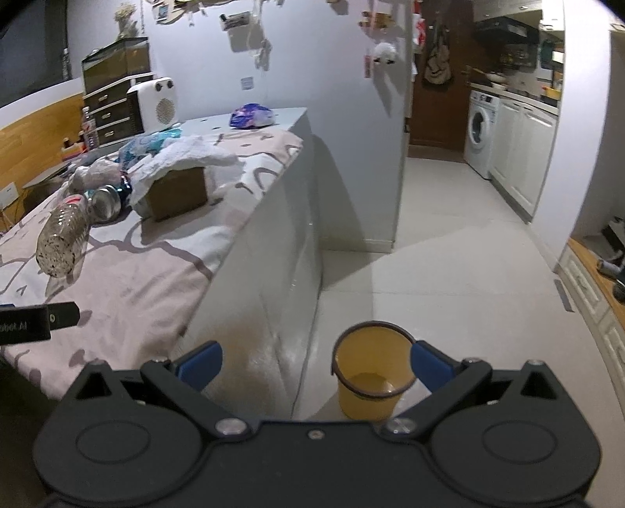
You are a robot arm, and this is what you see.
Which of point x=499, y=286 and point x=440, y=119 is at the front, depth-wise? point x=499, y=286
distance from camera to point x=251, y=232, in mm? 411 mm
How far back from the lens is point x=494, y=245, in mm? 1552 mm
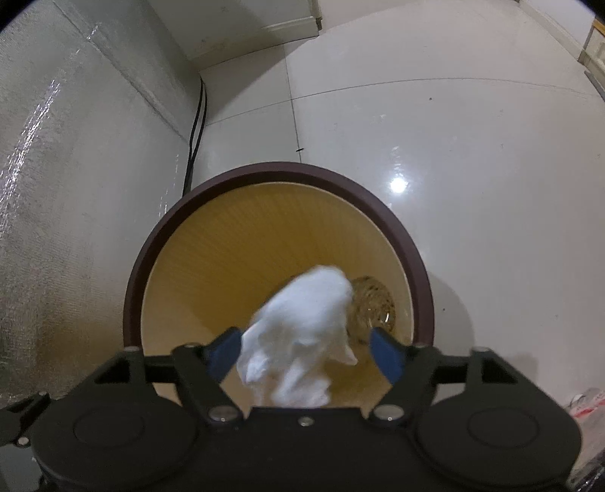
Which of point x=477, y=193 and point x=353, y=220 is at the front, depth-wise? point x=353, y=220
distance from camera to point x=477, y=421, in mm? 46 mm
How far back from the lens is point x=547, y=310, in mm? 355 mm
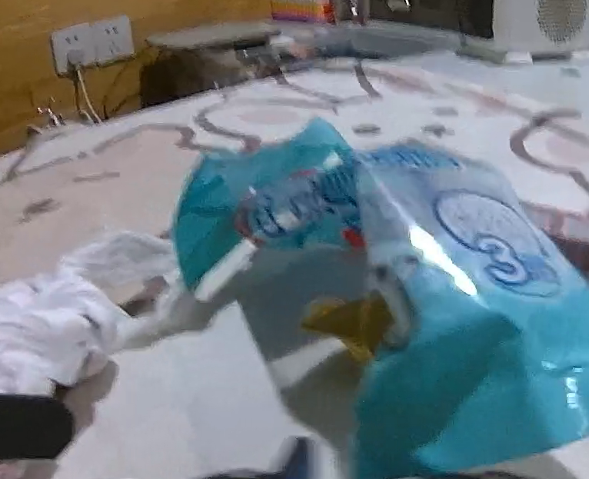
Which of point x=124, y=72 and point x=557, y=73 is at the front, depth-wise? point x=557, y=73
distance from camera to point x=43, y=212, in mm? 382 mm
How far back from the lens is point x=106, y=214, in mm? 363 mm
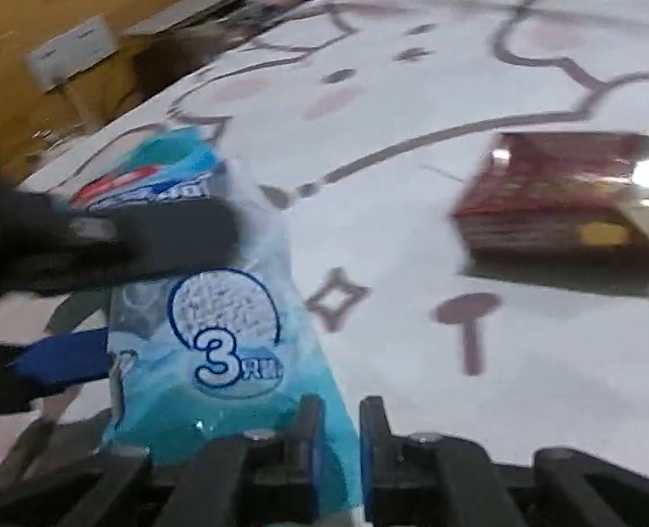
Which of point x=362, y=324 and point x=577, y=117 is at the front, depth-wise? point x=362, y=324
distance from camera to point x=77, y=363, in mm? 201 mm
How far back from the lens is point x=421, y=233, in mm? 251 mm
